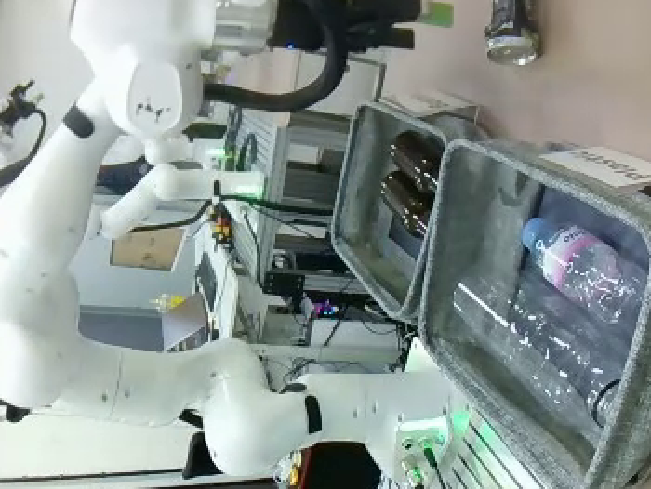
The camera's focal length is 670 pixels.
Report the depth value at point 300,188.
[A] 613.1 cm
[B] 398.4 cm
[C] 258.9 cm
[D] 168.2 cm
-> C
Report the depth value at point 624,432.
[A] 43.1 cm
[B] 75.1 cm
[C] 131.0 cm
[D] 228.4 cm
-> A
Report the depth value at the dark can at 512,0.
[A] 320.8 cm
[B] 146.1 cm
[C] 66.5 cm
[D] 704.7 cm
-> C
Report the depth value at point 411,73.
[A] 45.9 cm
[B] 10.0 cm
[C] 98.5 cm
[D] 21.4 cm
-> C
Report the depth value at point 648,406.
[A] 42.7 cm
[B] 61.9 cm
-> A
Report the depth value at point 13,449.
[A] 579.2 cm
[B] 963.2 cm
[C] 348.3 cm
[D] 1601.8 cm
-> C
